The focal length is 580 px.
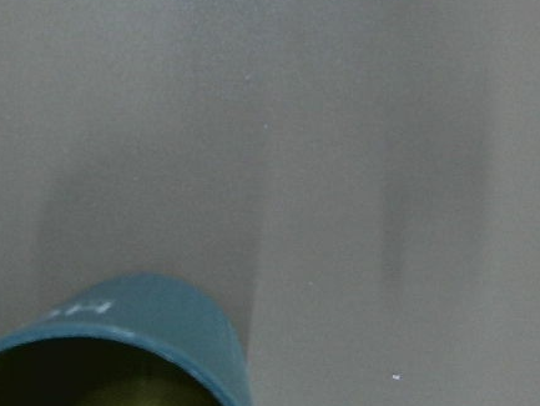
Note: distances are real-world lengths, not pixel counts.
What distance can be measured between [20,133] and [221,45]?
82 mm

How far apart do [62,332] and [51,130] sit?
0.312 feet

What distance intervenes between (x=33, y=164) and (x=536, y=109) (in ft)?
0.635

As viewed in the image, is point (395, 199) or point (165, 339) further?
point (395, 199)

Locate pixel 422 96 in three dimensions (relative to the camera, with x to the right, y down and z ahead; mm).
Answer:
(58, -41, 223)

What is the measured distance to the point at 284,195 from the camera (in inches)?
8.67

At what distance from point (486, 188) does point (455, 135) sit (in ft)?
0.077

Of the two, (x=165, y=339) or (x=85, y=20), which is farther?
(x=85, y=20)

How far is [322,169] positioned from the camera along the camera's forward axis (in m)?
0.221

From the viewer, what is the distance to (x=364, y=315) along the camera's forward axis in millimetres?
223

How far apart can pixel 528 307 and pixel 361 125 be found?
96mm

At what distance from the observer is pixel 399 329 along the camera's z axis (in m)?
0.224

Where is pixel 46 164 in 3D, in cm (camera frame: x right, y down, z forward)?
(-8.4, -1.5, 21.4)

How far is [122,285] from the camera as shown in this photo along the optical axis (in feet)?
0.648

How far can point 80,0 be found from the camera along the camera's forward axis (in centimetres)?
21.3

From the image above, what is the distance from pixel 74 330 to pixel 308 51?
133mm

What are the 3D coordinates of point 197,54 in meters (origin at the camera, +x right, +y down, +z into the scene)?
(-0.027, -0.056, 0.217)

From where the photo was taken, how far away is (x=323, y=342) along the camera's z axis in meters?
0.222

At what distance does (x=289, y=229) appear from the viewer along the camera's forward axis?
0.723 ft

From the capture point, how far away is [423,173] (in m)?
0.224
